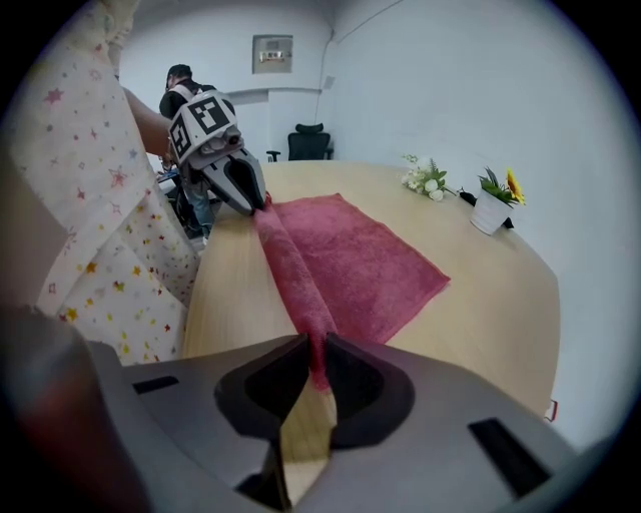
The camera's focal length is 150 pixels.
- For this image, determine the depth of the point at (415,231). Measure in centimetres. Roughly is fine.
- 24 centimeters
- What's the distance to the point at (251,305) from the camera position? Measure in centimetres. Roughly is fine.
- 13 centimeters
- Quick one: depth of the point at (248,229)? Measure in centimetres. Roughly is fine.
- 22 centimeters
- The point at (416,308) — depth? Measure in centimetres. Roughly is fine.
- 14 centimeters
